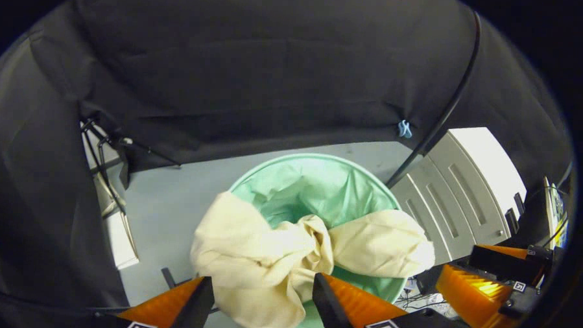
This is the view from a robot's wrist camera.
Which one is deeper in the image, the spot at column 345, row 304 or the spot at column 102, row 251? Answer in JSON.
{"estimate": "spot at column 102, row 251"}

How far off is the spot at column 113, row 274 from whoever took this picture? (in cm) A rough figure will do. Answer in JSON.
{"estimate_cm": 45}

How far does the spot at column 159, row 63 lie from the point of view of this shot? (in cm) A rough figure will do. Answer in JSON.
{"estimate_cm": 44}

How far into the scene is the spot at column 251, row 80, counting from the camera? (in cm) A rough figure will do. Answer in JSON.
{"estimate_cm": 62}

